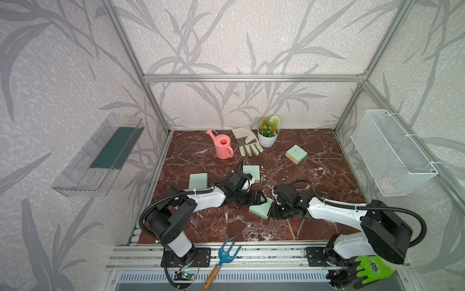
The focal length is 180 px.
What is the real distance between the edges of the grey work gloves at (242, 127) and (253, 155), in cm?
24.3
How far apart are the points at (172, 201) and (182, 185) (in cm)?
45.9
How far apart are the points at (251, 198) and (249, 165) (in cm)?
27.8
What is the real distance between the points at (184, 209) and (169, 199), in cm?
5.5
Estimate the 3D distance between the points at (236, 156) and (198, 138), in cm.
30.0
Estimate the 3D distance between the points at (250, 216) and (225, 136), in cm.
45.3
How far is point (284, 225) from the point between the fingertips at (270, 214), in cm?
7.9
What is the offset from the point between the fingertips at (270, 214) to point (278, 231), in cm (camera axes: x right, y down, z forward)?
3.5, 6.3, -3.5
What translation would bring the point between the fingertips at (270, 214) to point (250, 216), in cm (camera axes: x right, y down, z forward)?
-9.3, 0.9, 0.6
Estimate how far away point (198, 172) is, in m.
1.03
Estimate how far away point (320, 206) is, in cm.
57.8
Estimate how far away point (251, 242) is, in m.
0.80
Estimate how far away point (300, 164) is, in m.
1.06
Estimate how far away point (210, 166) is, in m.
1.05
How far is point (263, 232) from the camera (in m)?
0.82
